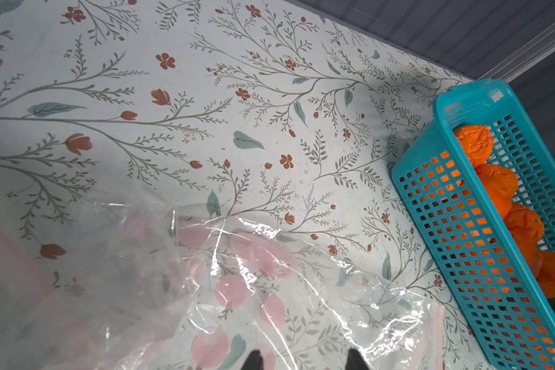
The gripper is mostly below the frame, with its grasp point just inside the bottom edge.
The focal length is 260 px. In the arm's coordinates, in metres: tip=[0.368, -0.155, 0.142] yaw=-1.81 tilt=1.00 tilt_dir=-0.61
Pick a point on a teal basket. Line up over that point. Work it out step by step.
Teal basket: at (456, 239)
Where the gripper would land: (219, 352)
Offset right in the image: about 0.244 m
Offset up in the image: about 0.108 m
Image right, in the arm's axes = (cos(yaw), sin(yaw)) = (cos(-1.81), sin(-1.81)) = (-0.237, -0.972)
Image up, in the arm's axes = (-sin(yaw), cos(yaw)) = (0.972, -0.237)
Move = offset right * image right + offset up * image up = 0.244 * (-0.237, -0.972) + 0.108 * (0.972, -0.237) = (0.047, -0.263) m
New position = tip + move = (0.368, -0.155) + (0.047, -0.263) = (0.415, -0.418) m
Length of the move = sqrt(0.047^2 + (-0.263)^2) = 0.267 m
Lined up before moving (within 0.02 m)? 0.267 >= 0.02, so no
